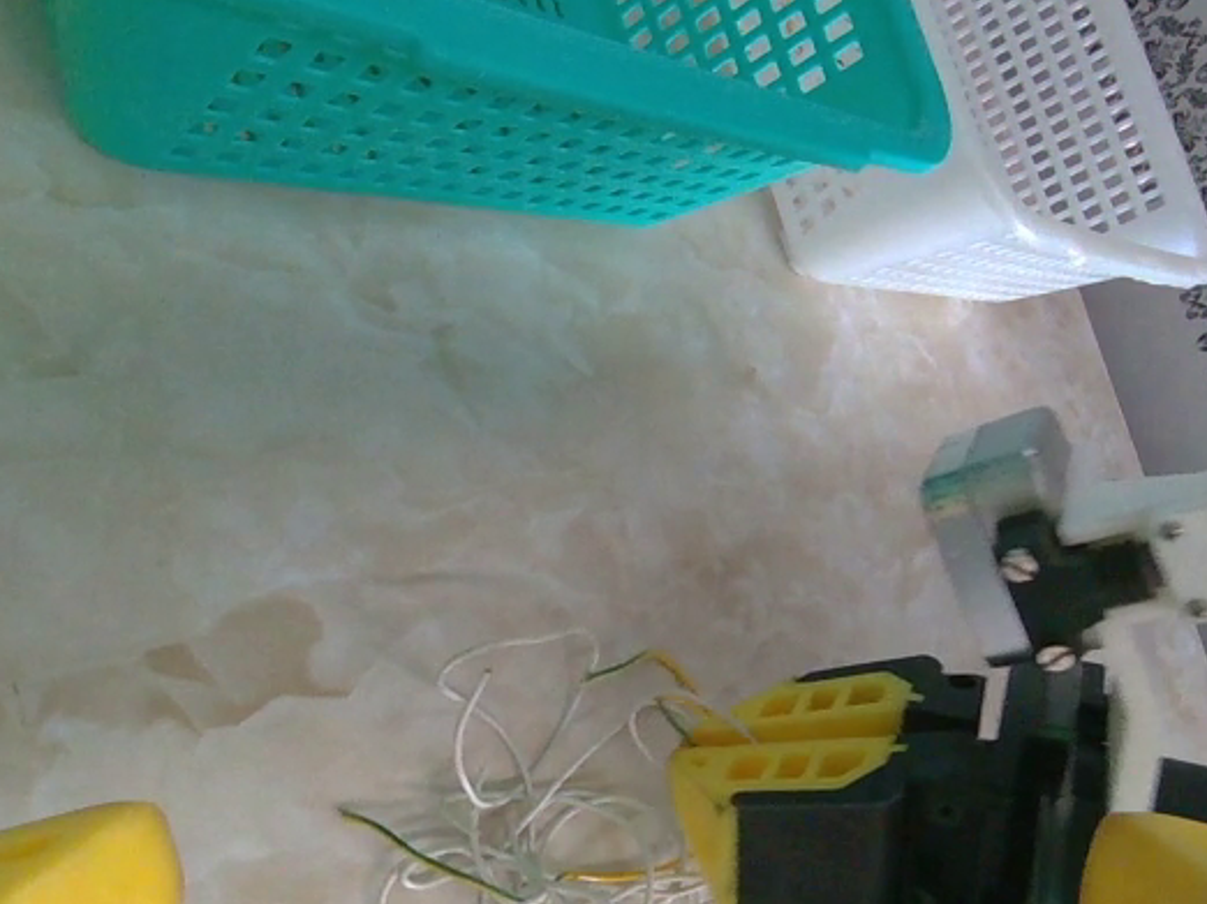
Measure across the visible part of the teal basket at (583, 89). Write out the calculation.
Real size ≈ 24.2 cm
Edge pixels: (65, 92), (939, 92)
Size in pixels = 939 − 65 = 874 px
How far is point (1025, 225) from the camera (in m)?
0.30
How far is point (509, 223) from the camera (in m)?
0.30
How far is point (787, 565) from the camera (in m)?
0.34
